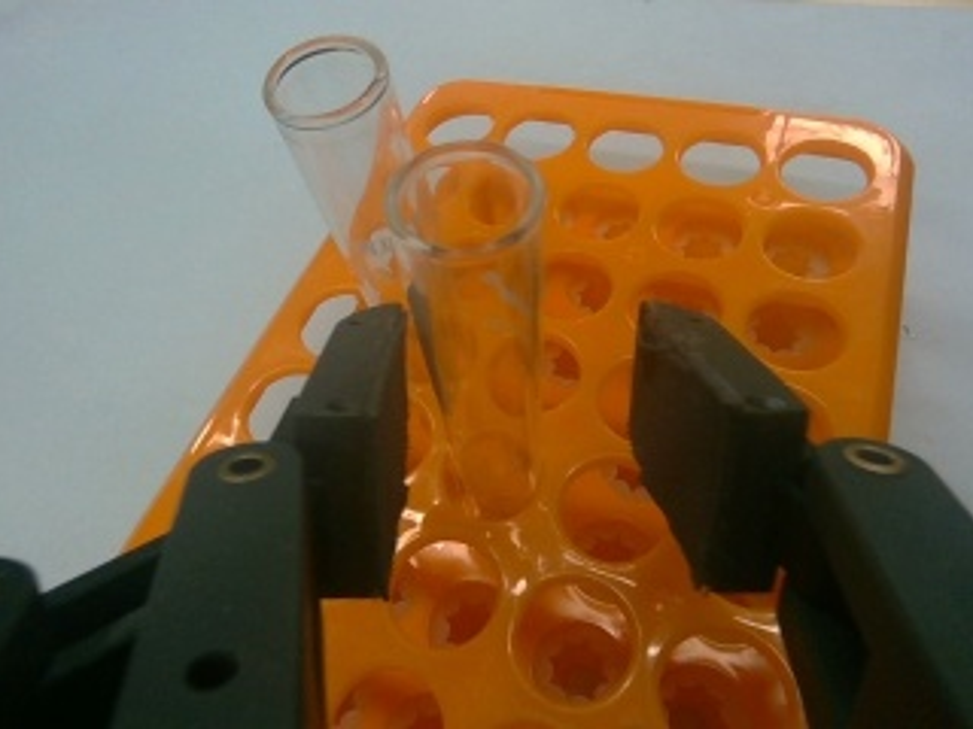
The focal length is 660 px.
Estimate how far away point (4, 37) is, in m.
0.360
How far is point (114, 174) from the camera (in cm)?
27.4
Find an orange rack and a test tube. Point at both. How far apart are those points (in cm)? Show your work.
Orange rack: at (728, 214), depth ≈ 14.5 cm
Test tube: at (329, 89), depth ≈ 8.2 cm
Difference in the image plane ≈ 7.4 cm
Depth difference = 14.5 − 8.2 = 6.3 cm
Straight-line distance = √(difference in the image plane² + depth difference²) = √(7.4² + 6.3²) = 9.7 cm
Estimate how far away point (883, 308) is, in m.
0.125
